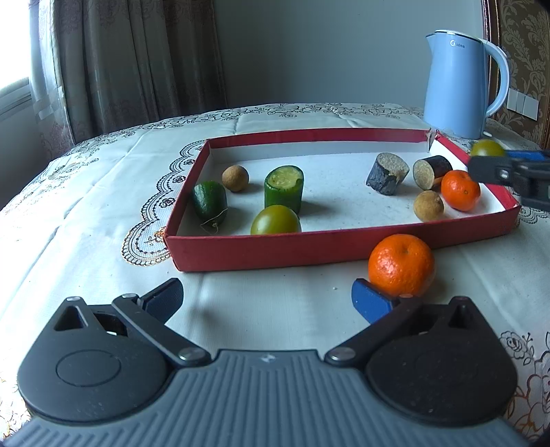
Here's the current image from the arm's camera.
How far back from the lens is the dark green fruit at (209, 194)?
About 0.205 metres.

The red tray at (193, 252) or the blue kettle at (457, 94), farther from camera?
The blue kettle.

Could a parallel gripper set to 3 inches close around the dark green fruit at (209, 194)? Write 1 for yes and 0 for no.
1

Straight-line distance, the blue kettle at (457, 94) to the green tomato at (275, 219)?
About 0.501 metres.

